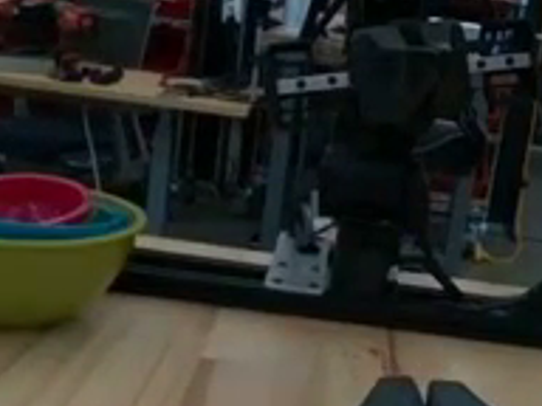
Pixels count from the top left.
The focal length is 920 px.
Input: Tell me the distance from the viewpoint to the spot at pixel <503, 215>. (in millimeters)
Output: 3697 mm
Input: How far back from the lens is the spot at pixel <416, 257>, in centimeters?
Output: 77.2 cm
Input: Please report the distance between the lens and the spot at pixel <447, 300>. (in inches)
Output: 31.7 in
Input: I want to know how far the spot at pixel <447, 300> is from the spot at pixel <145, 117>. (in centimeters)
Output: 239.6 cm
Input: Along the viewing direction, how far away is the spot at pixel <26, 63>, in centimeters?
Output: 285.2 cm
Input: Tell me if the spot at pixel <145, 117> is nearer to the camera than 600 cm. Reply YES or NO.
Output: YES
